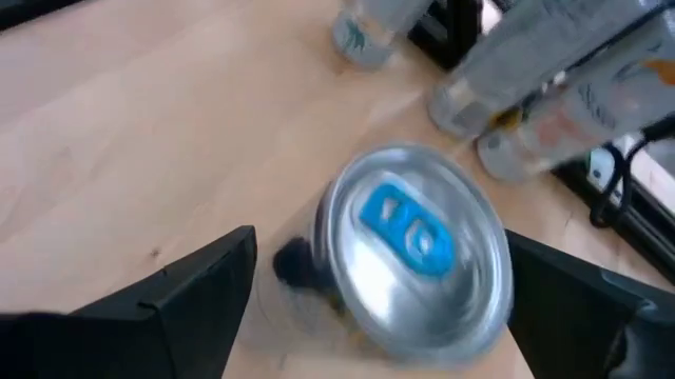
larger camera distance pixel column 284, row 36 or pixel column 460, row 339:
pixel column 284, row 36
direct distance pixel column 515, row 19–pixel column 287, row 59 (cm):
15
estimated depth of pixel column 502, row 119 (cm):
26
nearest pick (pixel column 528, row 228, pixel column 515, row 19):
pixel column 515, row 19
